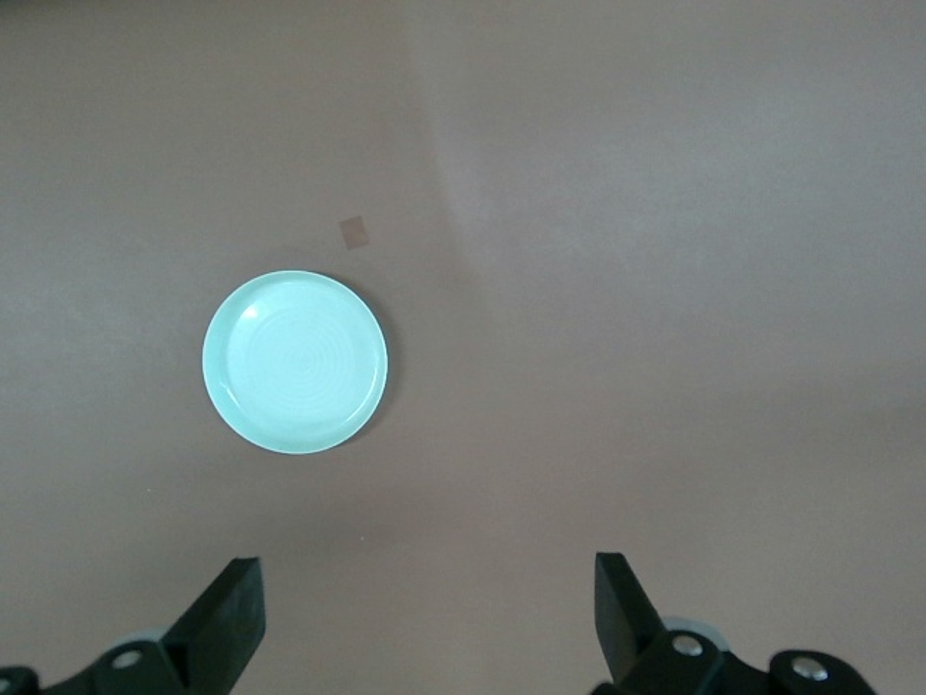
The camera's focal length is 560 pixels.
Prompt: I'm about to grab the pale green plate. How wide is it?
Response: 19 centimeters

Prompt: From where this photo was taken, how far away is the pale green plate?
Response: 57 centimeters

